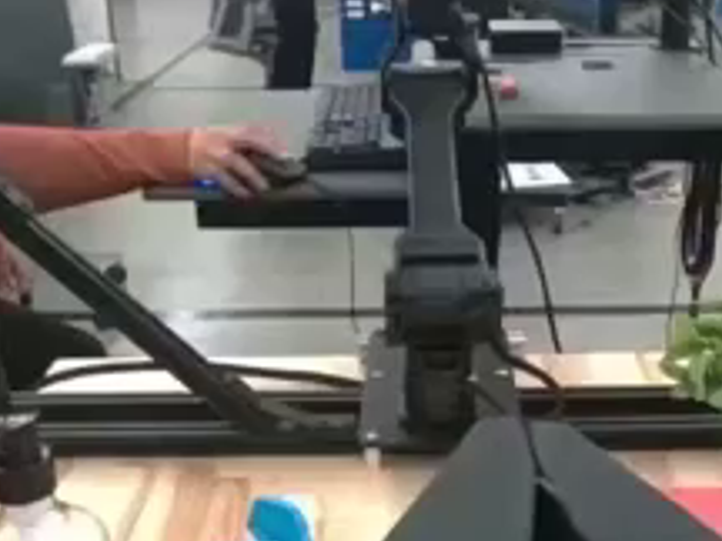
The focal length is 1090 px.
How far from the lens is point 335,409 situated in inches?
30.56

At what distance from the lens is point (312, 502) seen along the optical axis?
68.9cm

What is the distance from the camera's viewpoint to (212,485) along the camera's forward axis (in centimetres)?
70.6

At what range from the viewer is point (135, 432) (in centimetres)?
74.6

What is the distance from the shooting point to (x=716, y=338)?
0.655m

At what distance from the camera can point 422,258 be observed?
2.508 feet

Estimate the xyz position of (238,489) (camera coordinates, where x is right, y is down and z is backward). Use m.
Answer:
(-0.077, 0.141, -0.701)

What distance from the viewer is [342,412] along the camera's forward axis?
775 mm

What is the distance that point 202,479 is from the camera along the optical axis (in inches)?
28.11

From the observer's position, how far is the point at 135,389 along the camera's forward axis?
2.615 ft

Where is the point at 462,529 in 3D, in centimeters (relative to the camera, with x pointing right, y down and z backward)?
(0.8, 1.9, -7.9)
